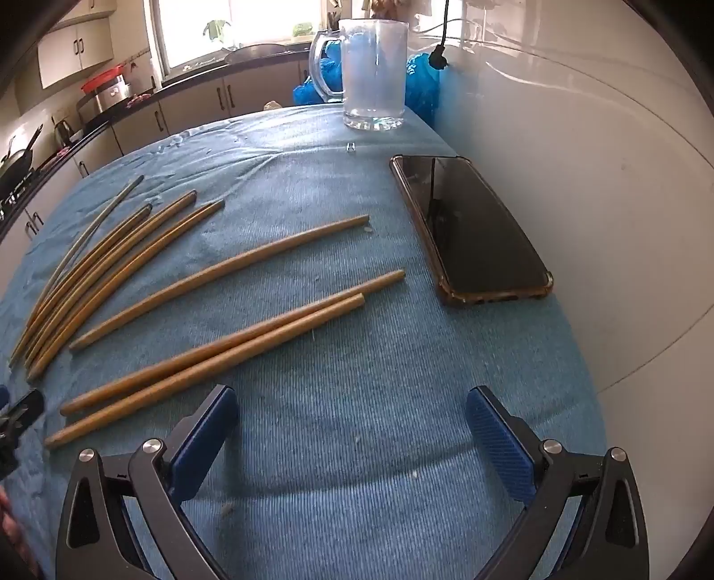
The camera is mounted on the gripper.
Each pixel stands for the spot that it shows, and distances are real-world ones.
Operator: Measure the straight-line distance from the spot at (335, 263) to the spot at (288, 103). Tell me briefly.
Robot: Estimated: 1312 millimeters.
Operator: Estimate how far from the lens the spot at (420, 125) is. Tell me briefly.
Robot: Looks like 299 millimeters.
Operator: Guess how far the spot at (237, 461) is from the lens. Tell me briefly.
Robot: Approximately 96 millimeters.
Operator: Find the distance between the spot at (176, 159) and the spot at (170, 399). Tell me briefly.
Robot: About 323 millimeters, straight-line.
Operator: Say which is nearer to the lens: the spot at (371, 132) or the spot at (288, 103). Answer in a sentence.
Robot: The spot at (371, 132) is closer to the camera.
Operator: camera to the spot at (335, 263) distance pls
Tell me briefly.
Robot: 157 millimeters or so.
Operator: If I'm looking through this camera, how far away is the spot at (170, 399)? Tell me briefly.
Robot: Depth: 109 millimeters.
